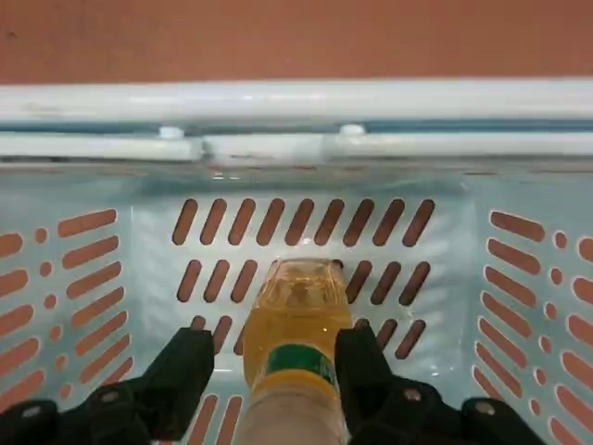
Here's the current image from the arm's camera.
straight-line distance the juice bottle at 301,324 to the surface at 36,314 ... 14.3 cm
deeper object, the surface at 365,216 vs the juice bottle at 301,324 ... the surface at 365,216
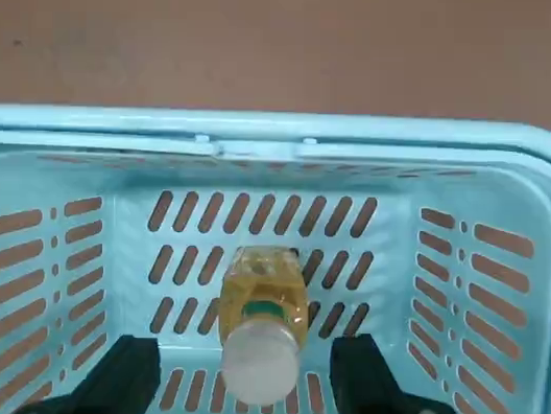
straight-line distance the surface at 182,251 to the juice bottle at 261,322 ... 16.0 cm
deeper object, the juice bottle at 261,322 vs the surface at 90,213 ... the surface at 90,213
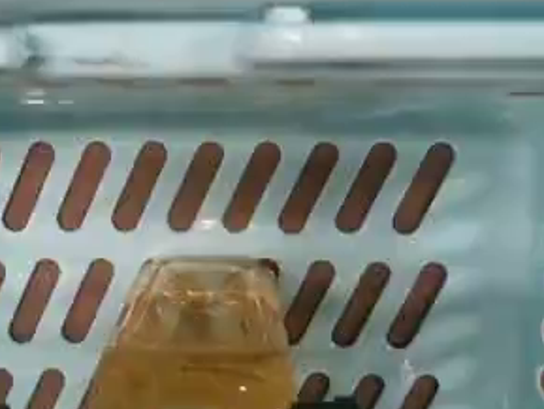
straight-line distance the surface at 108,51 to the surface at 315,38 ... 3.3 cm
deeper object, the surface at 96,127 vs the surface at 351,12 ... the surface at 96,127
